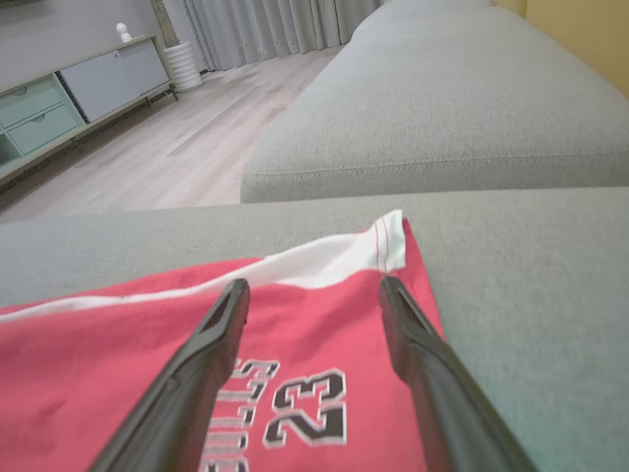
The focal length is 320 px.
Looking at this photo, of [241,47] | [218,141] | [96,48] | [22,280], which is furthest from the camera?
[241,47]

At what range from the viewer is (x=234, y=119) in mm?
2022

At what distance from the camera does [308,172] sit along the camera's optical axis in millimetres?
463

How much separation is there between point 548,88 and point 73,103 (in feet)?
8.03

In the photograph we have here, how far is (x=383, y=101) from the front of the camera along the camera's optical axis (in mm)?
519

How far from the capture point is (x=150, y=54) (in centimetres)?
256.3

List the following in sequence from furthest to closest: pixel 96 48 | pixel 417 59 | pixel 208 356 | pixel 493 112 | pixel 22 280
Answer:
pixel 96 48 → pixel 417 59 → pixel 493 112 → pixel 22 280 → pixel 208 356

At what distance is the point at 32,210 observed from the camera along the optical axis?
1577 mm

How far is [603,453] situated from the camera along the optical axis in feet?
0.35

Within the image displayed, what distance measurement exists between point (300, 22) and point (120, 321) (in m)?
3.68

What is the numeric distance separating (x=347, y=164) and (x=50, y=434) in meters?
0.40

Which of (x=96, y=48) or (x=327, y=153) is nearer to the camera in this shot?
(x=327, y=153)

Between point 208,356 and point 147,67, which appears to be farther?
point 147,67

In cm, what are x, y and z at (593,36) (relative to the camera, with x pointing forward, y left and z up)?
(60.8, -51.7, 37.1)

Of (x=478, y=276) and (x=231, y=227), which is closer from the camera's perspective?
(x=478, y=276)

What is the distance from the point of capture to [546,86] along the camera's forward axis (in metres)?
0.47

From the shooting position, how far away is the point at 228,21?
11.051 feet

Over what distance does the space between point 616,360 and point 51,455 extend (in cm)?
24.7

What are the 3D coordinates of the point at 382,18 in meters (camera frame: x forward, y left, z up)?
(1.450, -0.293, 0.931)

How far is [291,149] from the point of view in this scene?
19.42 inches

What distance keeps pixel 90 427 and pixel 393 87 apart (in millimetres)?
582

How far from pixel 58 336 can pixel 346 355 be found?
5.90 inches

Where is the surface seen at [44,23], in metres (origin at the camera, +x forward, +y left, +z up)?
(2.144, 1.802, 1.423)
